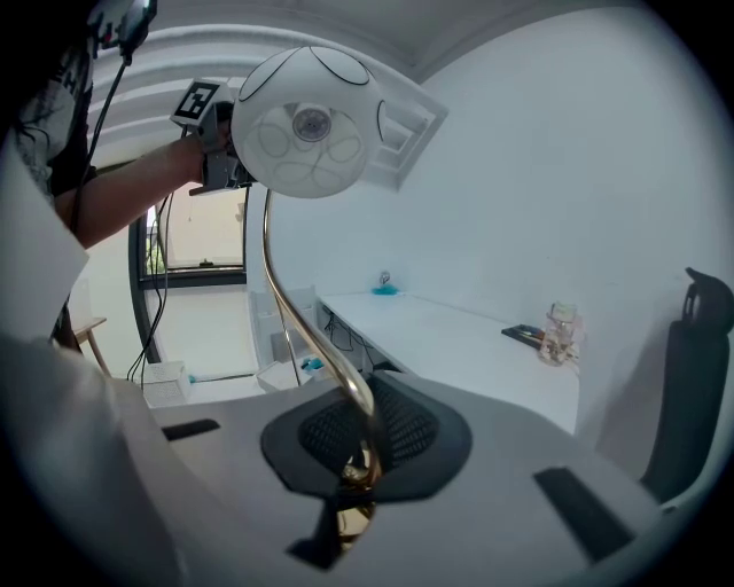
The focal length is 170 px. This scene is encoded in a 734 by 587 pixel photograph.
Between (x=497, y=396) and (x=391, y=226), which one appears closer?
(x=497, y=396)

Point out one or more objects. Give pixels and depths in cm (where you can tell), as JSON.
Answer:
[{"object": "shade", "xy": [307, 120]}, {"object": "table", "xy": [459, 344], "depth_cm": 48.7}]

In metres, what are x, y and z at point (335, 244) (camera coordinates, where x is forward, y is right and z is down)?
(1.073, -0.216, -0.295)

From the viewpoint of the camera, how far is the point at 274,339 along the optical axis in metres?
0.95

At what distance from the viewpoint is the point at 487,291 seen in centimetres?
73.7

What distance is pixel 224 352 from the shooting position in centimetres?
108.7

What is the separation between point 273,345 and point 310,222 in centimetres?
77.9

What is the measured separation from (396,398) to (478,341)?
0.56 meters

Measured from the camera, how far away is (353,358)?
1.17 meters

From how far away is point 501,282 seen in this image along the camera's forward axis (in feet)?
2.22

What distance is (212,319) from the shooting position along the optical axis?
1029mm

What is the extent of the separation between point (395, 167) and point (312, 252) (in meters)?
0.93

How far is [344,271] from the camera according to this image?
44.66 inches

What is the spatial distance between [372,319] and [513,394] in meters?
0.53

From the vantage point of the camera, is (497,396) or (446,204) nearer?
(497,396)

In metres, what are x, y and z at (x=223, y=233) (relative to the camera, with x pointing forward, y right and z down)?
(1.118, -1.186, -0.467)

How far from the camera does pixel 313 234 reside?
99.6 cm
